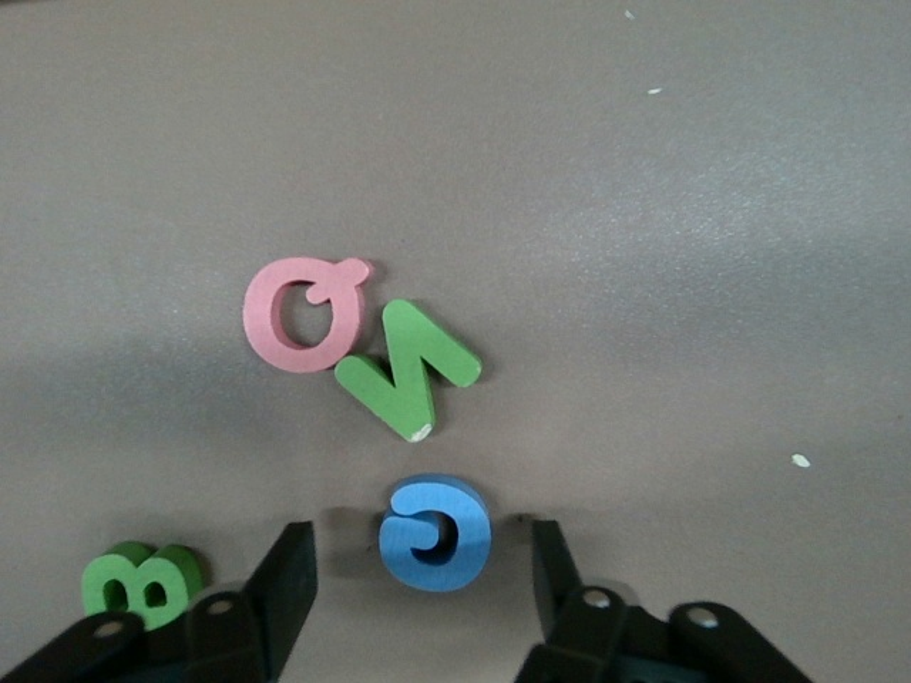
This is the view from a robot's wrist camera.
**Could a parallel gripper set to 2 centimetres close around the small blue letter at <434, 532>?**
nope

